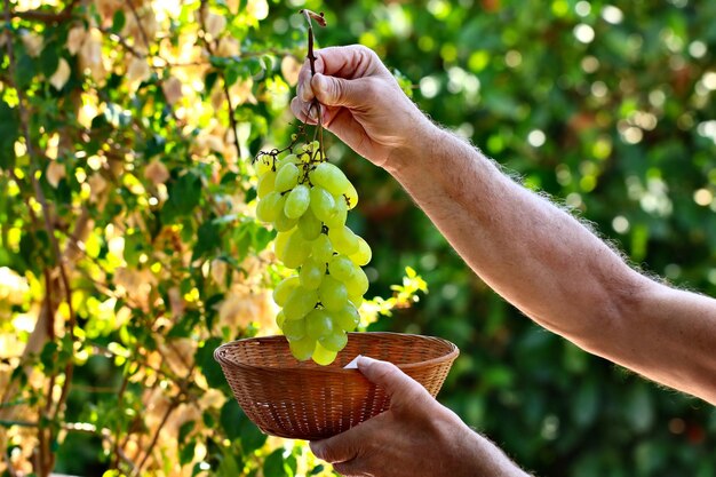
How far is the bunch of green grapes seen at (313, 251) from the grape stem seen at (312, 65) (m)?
0.18

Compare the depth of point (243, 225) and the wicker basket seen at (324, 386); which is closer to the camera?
wicker basket seen at (324, 386)

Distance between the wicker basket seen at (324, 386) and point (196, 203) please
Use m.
0.53

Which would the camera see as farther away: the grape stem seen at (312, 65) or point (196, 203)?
point (196, 203)

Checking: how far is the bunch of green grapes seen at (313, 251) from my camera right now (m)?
1.52

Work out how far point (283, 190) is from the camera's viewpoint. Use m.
1.53

